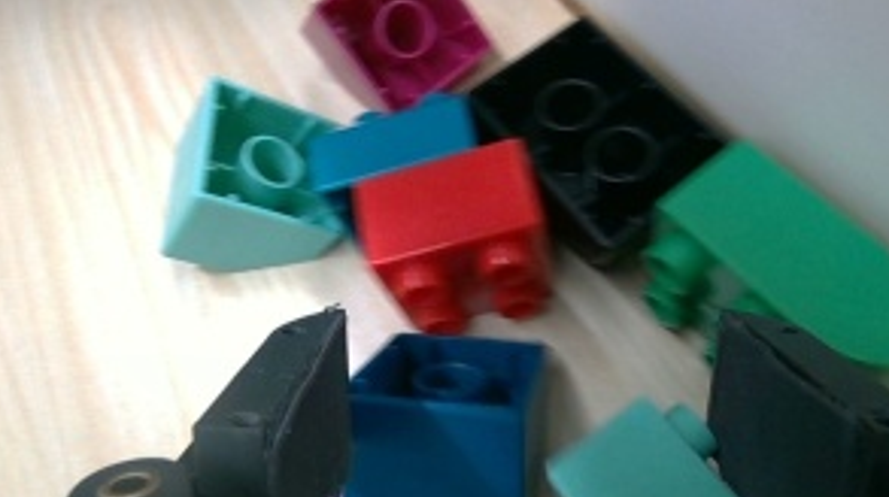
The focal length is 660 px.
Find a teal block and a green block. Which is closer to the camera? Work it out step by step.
Teal block: pixel (247, 222), depth ≈ 14.0 cm
Green block: pixel (744, 219), depth ≈ 10.6 cm
Depths: 10.6 < 14.0
Closer to the camera: green block
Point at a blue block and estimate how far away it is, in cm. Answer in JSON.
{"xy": [444, 392], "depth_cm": 11.7}
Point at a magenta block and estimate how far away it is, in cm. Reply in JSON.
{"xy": [395, 31], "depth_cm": 16.0}
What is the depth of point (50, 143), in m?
0.19
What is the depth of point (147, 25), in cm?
20.0
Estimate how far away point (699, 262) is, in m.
0.11
